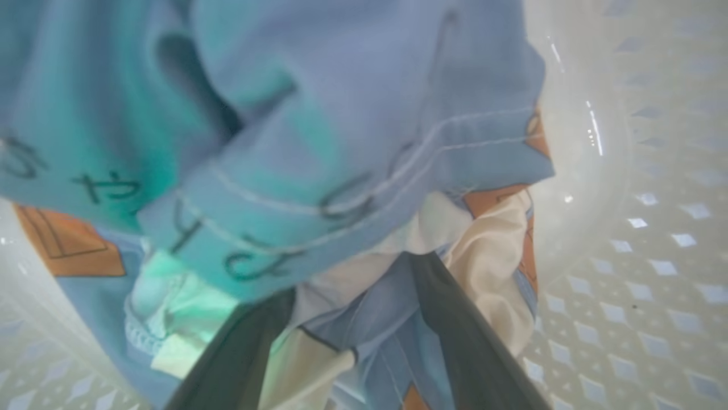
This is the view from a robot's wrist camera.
Question: Estimate depth: pixel (590, 65). (in cm)
Answer: 12.6cm

Question: Find the depth of pixel (660, 236). (in cm)
Answer: 15.3cm

Question: camera to pixel (670, 86) distance pls
(in cm)
Answer: 13.0cm

